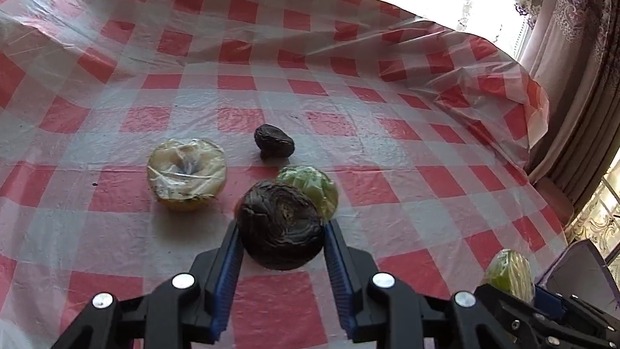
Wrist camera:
On which side should I place a label so it stays clear of the red-checked plastic cloth at (65, 83), right or left?
Answer:
Right.
For the part of the red-checked plastic cloth at (65, 83) to be kept by the crop, which half of the frame should be trimmed off, left or right?
Answer:
Right.
